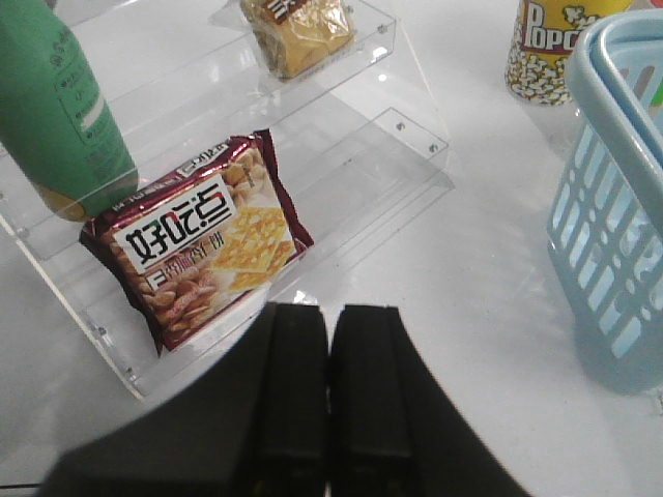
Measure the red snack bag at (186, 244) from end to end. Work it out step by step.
True size ≈ 13.5 cm
Edges: (124, 289), (278, 180)
Size in the image = √((278 - 124)² + (289 - 180)²) = 189 px
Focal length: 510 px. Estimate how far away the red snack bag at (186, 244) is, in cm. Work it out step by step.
Depth = focal length · true size / size in the image = 510 · 13.5 / 189 = 36.4 cm
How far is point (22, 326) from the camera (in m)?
0.423
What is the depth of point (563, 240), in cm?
41.9
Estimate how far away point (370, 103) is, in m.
0.586
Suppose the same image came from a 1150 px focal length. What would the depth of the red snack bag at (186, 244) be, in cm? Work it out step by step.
Depth = focal length · true size / size in the image = 1150 · 13.5 / 189 = 82.1 cm
